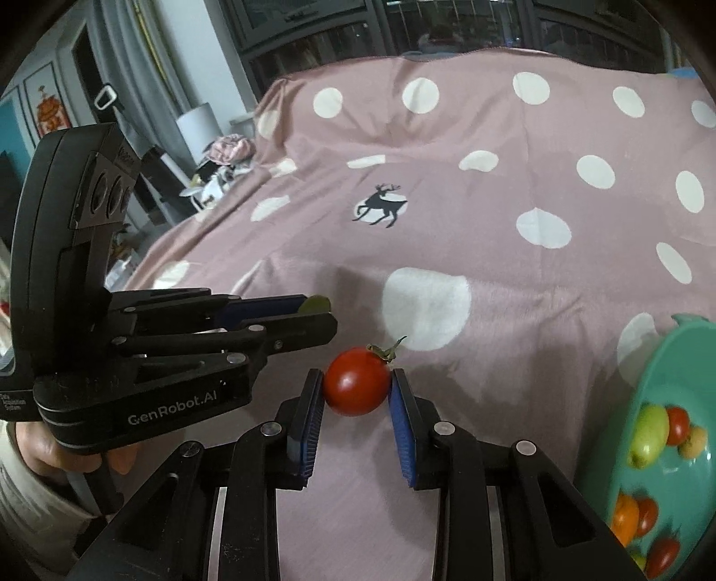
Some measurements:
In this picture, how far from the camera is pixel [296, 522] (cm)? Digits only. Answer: 12.8
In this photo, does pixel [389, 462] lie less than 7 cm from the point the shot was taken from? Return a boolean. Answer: false
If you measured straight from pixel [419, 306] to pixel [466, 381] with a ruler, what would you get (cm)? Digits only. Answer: 6.4
